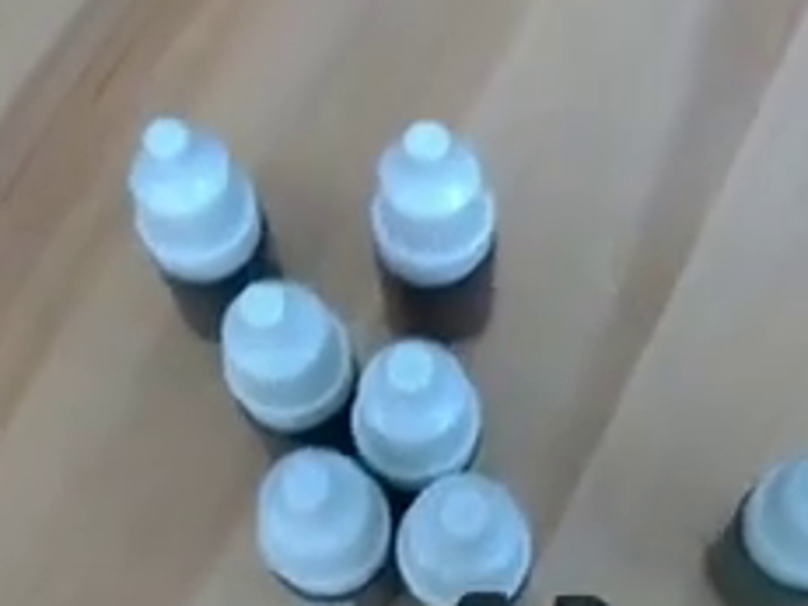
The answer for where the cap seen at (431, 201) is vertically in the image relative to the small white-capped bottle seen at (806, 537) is up.
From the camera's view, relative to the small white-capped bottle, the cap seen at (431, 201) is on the left.
